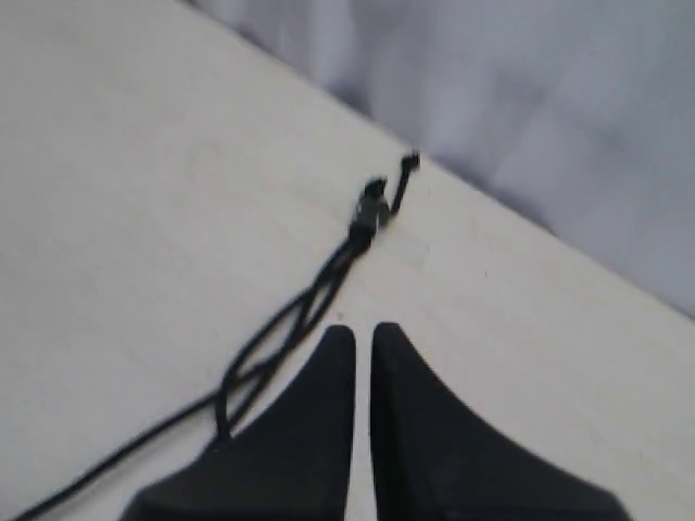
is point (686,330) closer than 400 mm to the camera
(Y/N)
N
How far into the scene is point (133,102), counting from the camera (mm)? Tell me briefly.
Relative to the camera, point (133,102) sits at a depth of 510 mm.
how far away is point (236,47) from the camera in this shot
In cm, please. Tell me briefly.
The camera sees point (236,47) at a depth of 59.4 cm.
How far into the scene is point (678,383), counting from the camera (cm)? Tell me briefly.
The z-distance from the camera to point (678,383) is 48.2 cm.
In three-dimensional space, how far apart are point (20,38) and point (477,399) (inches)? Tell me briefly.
In the real scene, point (20,38) and point (477,399) are separated by 21.0 in, point to point.
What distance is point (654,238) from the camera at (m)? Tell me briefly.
From the viewpoint of this photo, point (654,238) is 0.498 m away.
